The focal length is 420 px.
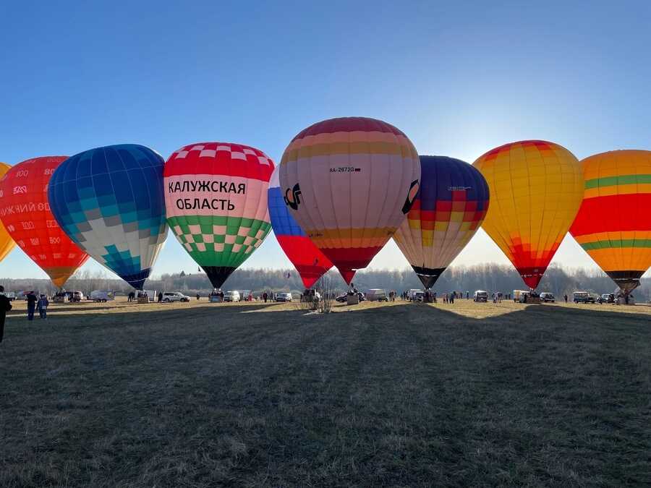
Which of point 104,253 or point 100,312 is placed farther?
point 104,253

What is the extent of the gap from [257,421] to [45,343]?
362 inches

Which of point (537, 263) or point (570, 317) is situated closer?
point (570, 317)

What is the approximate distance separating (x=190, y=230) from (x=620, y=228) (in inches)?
1228

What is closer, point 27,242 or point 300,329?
point 300,329

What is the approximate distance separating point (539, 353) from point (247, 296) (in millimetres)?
44951

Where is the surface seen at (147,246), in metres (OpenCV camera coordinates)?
(-12.47, 0.15, 29.36)

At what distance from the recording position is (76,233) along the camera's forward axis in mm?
28250

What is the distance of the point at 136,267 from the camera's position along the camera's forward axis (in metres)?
29.2

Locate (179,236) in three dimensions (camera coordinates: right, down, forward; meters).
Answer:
(-10.47, -0.57, 30.02)

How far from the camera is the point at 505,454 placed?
447 centimetres

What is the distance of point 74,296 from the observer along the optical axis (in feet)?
137

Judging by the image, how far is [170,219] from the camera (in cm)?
2956

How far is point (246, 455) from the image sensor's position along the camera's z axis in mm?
4508

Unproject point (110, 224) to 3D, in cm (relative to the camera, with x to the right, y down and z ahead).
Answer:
(-1415, -128, 2761)

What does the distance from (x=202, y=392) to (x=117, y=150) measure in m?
26.7

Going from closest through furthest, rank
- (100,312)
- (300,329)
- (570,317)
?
(300,329)
(570,317)
(100,312)

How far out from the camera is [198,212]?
28969 millimetres

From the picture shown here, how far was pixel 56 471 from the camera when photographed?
4.06m

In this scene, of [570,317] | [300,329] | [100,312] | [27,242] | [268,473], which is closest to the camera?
[268,473]

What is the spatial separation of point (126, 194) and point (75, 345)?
61.3 feet

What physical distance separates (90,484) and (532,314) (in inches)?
818

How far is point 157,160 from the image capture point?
30.2m
